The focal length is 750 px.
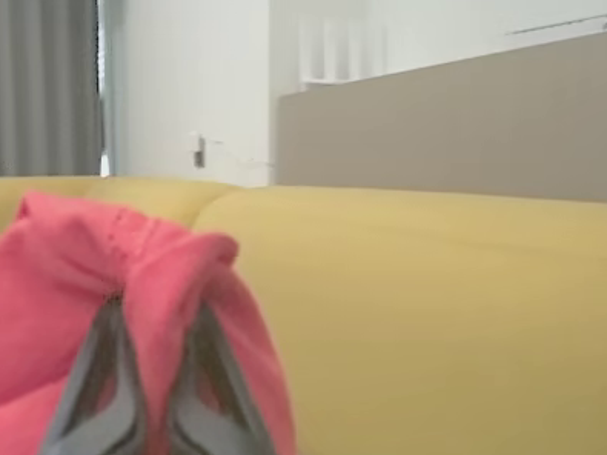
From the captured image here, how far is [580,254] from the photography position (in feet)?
2.330

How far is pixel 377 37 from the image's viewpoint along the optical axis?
6.396 ft

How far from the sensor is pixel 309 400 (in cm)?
105.3

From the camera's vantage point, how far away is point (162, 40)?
2.699 meters

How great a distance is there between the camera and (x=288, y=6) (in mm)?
1893

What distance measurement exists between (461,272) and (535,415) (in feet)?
0.572

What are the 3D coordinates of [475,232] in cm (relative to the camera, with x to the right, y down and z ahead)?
(17.7, 0.7, 84.5)

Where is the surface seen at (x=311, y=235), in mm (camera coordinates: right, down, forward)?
(8, 13, 1104)

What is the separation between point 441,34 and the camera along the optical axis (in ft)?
5.704

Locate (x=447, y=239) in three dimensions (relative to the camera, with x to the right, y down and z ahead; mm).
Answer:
(153, 13, 865)

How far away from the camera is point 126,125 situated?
10.487 ft

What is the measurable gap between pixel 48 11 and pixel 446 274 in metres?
3.172

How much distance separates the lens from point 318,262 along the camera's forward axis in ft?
3.466

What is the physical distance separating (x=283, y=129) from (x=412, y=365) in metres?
1.108

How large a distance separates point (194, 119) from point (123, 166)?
94.2 cm

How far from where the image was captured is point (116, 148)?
3.367 meters
